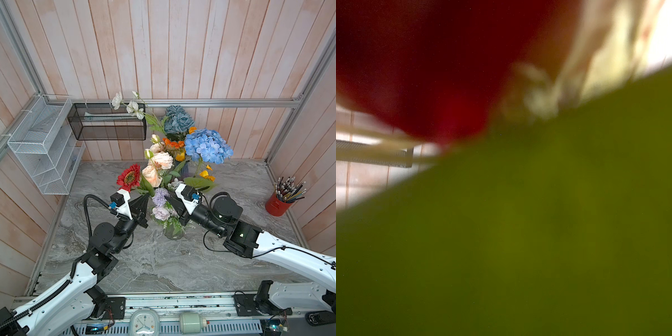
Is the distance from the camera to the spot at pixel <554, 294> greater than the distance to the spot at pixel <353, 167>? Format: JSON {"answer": false}
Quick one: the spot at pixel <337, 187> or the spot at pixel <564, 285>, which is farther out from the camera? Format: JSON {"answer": "spot at pixel <337, 187>"}
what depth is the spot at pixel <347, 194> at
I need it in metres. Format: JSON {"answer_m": 0.506}
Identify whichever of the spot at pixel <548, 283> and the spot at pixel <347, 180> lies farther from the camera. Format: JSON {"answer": "spot at pixel <347, 180>"}
